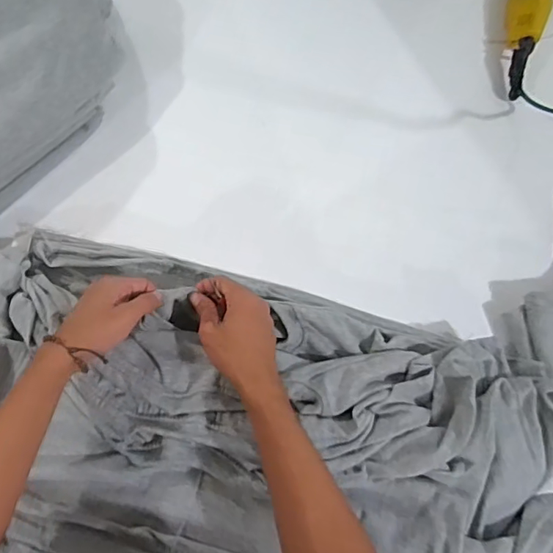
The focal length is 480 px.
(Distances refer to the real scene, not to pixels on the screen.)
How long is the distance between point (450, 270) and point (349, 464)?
308 millimetres

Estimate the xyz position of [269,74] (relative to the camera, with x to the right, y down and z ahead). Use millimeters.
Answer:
(-13, -315, 725)

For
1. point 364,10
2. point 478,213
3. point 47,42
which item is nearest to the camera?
point 47,42

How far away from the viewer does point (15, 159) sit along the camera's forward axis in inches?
21.64

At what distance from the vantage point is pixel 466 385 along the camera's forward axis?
0.58 metres

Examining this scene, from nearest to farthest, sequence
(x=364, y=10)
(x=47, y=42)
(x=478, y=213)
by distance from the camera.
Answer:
1. (x=47, y=42)
2. (x=478, y=213)
3. (x=364, y=10)

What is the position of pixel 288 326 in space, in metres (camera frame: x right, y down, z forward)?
(0.011, 0.059, 0.594)

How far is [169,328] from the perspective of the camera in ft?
1.77

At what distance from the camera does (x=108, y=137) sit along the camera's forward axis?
641mm

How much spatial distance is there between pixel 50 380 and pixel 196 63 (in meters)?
0.52

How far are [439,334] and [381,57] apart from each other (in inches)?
17.76

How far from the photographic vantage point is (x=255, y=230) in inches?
26.58

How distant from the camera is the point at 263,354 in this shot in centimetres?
50.7

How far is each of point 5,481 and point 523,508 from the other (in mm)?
544

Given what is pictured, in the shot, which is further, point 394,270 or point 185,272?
point 394,270

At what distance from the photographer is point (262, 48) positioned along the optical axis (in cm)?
73.7

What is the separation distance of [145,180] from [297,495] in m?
0.43

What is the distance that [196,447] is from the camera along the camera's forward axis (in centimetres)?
52.8

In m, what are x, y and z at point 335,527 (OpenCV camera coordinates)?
(0.045, 0.208, 0.430)

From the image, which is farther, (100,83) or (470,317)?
(470,317)

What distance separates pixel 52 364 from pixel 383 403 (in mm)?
364

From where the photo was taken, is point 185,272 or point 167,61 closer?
point 185,272

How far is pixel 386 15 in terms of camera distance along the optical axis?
0.83 meters
